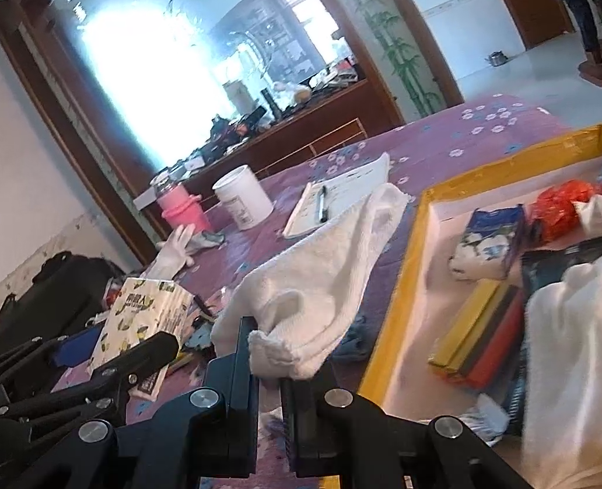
Q: From this vantage point, how far off is the spot at pixel (202, 170)? Measure in feet. Use a full sentence.
A: The spot at pixel (202, 170) lies at roughly 4.8 feet from the camera.
Q: Tell me which of the spot at pixel (28, 229) and the spot at pixel (62, 168) sits nearer to the lens. Use a full sentence.
A: Measured from the camera, the closer of the spot at pixel (28, 229) and the spot at pixel (62, 168) is the spot at pixel (28, 229).
Q: Find the depth of the spot at pixel (353, 88). Measure in feet. Use a full sentence.
A: The spot at pixel (353, 88) lies at roughly 3.9 feet from the camera.
